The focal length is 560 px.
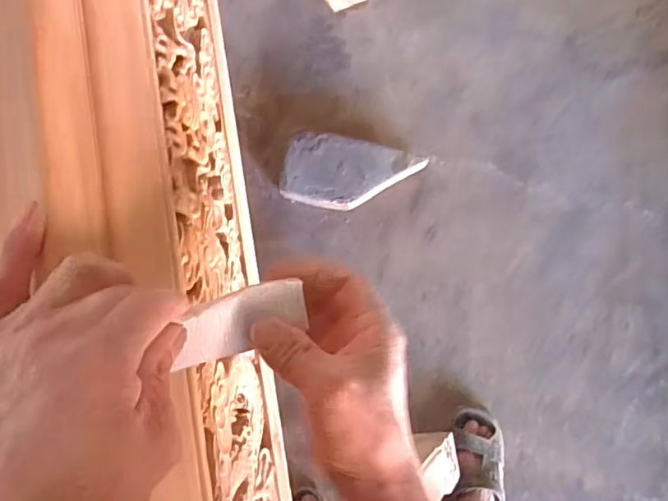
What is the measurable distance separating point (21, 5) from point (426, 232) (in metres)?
0.982

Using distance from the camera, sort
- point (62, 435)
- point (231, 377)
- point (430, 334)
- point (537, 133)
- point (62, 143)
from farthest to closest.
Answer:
point (537, 133) → point (430, 334) → point (231, 377) → point (62, 143) → point (62, 435)

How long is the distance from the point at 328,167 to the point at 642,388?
770 mm

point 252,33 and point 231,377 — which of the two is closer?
point 231,377

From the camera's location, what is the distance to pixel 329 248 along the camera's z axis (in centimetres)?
121.3

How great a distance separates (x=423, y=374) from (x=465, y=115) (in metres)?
0.566

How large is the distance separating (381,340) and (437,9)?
1073 millimetres

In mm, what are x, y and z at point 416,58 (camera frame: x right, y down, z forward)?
(182, -426, 1236)

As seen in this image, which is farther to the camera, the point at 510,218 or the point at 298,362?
the point at 510,218

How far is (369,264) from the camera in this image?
1.188 metres

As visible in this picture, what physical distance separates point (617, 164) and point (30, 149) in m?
1.149

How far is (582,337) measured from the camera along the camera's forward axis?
1131 mm

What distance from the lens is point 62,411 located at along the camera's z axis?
0.219 metres

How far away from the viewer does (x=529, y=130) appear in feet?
4.118

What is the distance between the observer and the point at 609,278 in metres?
1.147

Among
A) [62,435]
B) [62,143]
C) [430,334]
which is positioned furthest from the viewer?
[430,334]

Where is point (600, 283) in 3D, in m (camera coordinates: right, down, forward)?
(0.553, 0.069, 1.156)

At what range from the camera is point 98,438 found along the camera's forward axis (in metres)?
0.223

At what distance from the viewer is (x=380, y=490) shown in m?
0.308

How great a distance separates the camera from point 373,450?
30.1 centimetres

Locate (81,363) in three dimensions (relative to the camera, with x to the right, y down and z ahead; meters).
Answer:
(-0.099, 0.045, 0.220)

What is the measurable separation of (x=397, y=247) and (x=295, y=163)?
0.281 m
